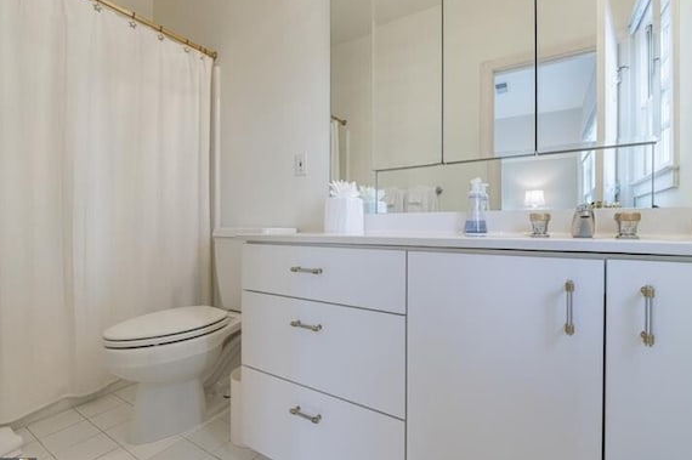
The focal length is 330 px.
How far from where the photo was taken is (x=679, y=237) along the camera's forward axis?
867 millimetres

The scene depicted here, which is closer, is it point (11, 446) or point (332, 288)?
point (332, 288)

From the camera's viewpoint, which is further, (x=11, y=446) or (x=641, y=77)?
(x=11, y=446)

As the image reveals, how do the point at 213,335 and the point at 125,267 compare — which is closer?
the point at 213,335

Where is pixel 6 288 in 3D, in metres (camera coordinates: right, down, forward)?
(-1.33, 0.23, 1.31)

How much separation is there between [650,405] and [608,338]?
0.13m

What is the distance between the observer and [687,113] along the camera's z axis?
883 mm

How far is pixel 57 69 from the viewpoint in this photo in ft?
4.67

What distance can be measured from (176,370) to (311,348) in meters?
0.62

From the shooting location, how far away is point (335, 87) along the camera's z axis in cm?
147

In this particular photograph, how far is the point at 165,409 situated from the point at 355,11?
184 centimetres

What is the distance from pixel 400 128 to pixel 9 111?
1.54 meters

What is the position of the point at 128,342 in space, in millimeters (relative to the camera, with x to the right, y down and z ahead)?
(-766, 395, 1172)

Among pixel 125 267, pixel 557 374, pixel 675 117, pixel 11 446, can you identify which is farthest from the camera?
pixel 125 267

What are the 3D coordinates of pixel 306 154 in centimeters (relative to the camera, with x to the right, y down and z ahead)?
(-19, -36, 155)

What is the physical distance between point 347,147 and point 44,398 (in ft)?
5.52

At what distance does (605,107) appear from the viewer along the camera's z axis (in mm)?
1002

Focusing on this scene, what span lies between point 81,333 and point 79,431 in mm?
396

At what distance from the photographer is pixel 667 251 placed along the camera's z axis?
588 mm

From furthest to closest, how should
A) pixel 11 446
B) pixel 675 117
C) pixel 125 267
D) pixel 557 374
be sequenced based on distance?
pixel 125 267 > pixel 11 446 > pixel 675 117 > pixel 557 374

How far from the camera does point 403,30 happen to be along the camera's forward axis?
52.8 inches

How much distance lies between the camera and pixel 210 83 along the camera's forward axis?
6.25 feet

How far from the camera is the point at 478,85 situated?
119 centimetres
